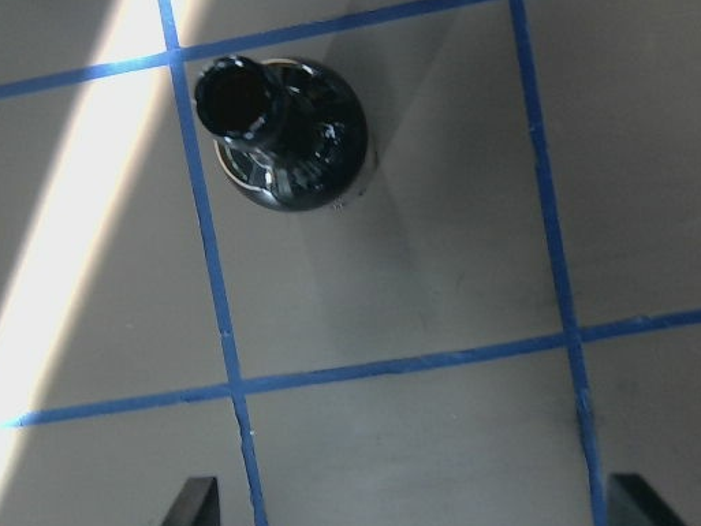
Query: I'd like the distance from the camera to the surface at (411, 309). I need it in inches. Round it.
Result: 17
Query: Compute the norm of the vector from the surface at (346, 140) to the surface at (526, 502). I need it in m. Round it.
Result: 0.30
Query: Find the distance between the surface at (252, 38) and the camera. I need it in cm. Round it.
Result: 44
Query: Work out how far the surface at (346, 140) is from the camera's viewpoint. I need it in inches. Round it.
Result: 11
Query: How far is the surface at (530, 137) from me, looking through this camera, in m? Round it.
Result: 0.43
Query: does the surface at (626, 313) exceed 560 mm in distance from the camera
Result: no
